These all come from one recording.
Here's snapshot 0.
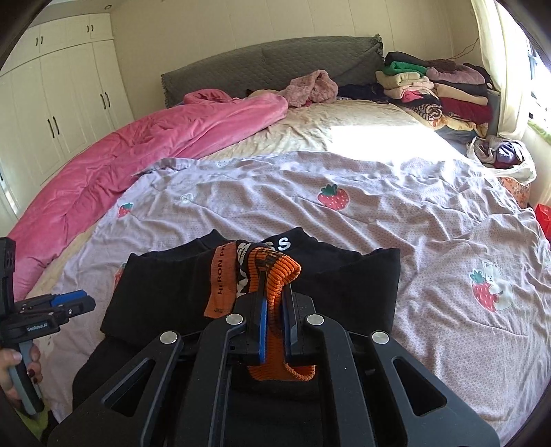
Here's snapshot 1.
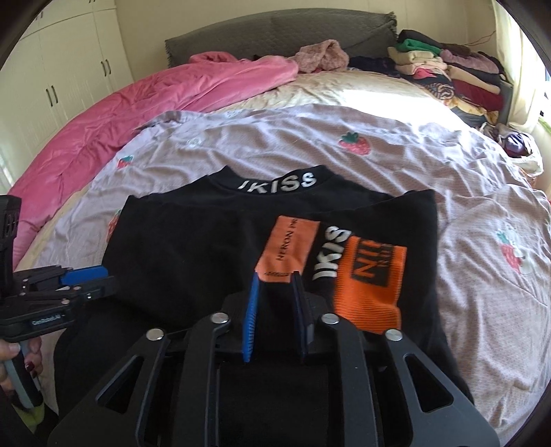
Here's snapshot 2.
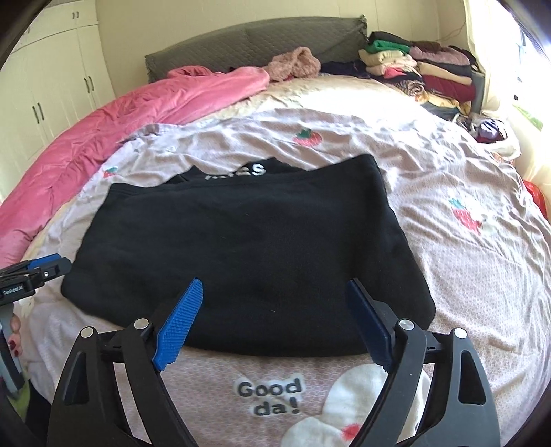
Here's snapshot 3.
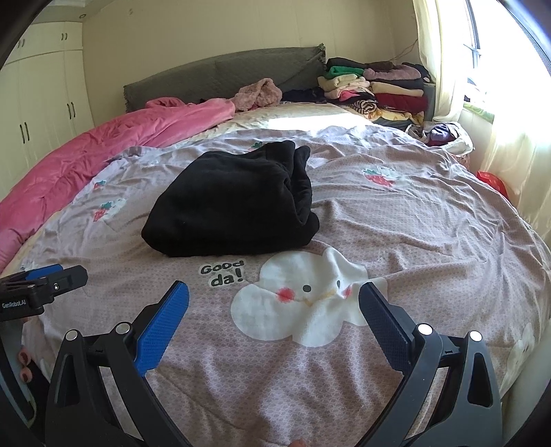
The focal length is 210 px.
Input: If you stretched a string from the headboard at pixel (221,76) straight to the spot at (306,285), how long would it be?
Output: 2178 millimeters.
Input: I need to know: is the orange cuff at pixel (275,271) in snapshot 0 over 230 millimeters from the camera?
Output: No.
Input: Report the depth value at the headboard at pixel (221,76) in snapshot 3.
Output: 1645 millimeters.
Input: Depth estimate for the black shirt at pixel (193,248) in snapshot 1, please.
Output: 197 millimeters.
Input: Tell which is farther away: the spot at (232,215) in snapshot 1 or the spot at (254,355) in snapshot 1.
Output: The spot at (232,215) in snapshot 1.
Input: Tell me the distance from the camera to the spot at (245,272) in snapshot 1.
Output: 174 millimeters.
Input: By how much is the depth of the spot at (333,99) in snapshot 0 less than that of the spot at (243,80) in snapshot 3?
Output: 370 millimeters.
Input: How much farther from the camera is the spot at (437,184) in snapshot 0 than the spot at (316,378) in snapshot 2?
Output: 222 millimeters.
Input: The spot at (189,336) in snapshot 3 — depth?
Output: 152 millimeters.
